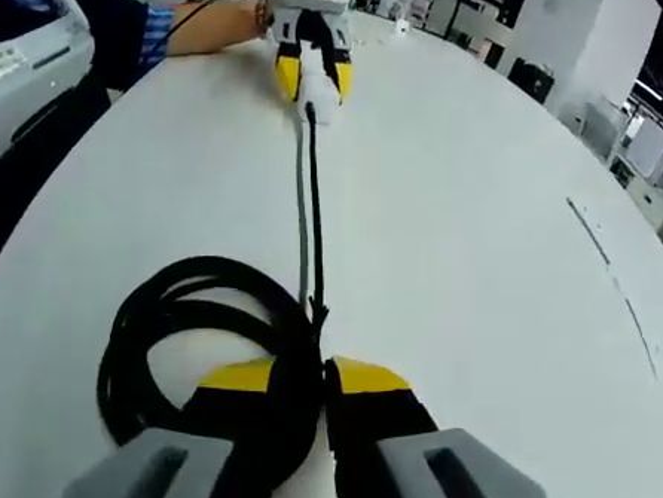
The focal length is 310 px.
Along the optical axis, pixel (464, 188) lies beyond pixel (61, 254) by 15cm.
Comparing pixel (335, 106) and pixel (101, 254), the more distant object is pixel (335, 106).
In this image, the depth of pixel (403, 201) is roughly 23cm.
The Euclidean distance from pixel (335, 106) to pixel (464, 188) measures 15cm.
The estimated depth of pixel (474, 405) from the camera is 14cm.
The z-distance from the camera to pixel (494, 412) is 14cm.
